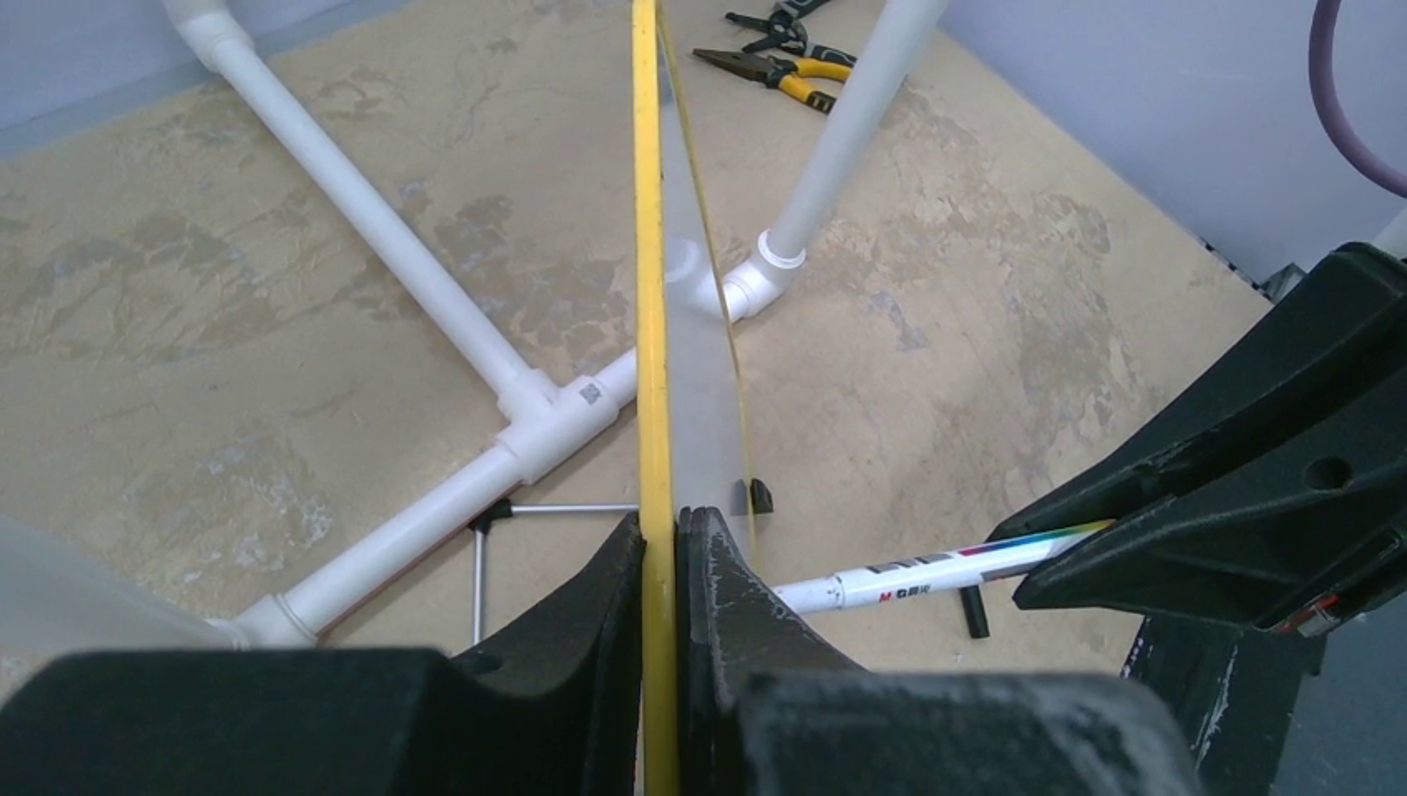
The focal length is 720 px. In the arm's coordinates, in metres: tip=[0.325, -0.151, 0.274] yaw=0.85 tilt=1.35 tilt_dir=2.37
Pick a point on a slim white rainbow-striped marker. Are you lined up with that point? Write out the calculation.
Slim white rainbow-striped marker: pixel (861, 587)
Spot straight below the gripper: (676, 521)
Offset right in the picture ≈ 0.054 m
Offset up in the picture ≈ -0.003 m
Picture right, in the arm's axes = (cos(yaw), sin(yaw)) = (cos(0.85), sin(0.85)) = (0.660, 0.751)
Picture up, in the arm's axes = (-sin(yaw), cos(yaw)) = (-0.751, 0.660)
Move = offset right × picture right + offset up × picture up = 0.054 × (0.660, 0.751) + (-0.003) × (-0.751, 0.660) = (0.038, 0.039) m
Target = tip + move = (0.325, -0.151) + (0.038, 0.039) = (0.363, -0.112) m
Distance to move = √(0.038² + 0.039²) = 0.054 m
Lined up (within 0.02 m)? 0.054 ≥ 0.02, so no
